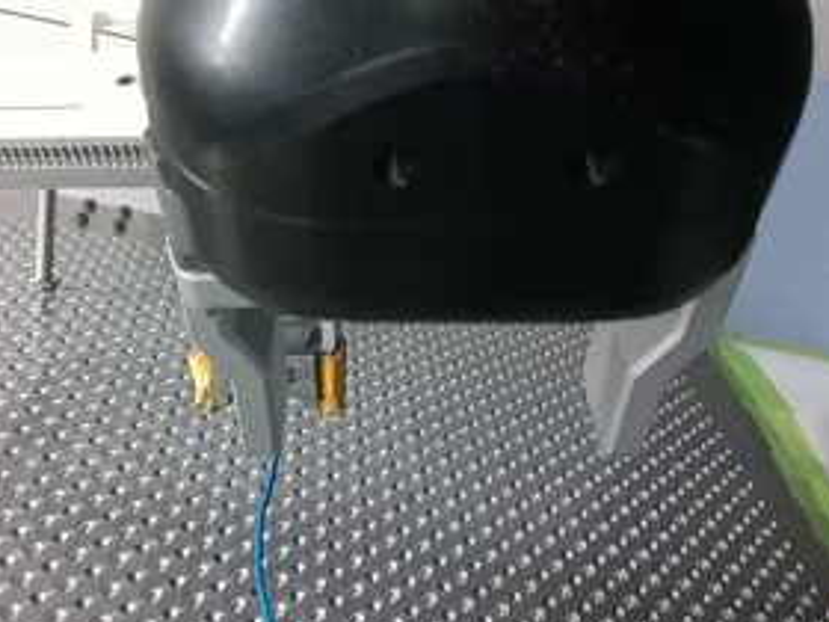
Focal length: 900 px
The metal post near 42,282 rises 2.7 in from the table.
